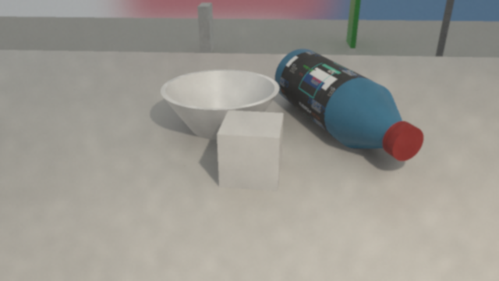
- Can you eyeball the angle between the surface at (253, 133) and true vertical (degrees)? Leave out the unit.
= 88
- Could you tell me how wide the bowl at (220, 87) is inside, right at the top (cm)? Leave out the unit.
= 11.0
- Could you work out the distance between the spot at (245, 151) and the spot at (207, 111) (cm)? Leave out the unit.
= 7.1
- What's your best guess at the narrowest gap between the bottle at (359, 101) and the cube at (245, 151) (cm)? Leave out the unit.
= 4.9
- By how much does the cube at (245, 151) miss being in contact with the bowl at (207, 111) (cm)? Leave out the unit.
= 1.1
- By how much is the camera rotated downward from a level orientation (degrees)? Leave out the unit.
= 27
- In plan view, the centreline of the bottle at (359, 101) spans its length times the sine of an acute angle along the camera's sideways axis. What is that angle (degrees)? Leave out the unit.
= 21
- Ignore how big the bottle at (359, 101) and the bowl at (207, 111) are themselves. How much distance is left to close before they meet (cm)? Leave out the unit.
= 1.9
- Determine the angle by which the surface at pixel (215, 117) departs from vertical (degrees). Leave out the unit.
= 32
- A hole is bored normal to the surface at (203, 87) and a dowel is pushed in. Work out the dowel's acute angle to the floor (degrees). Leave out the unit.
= 32
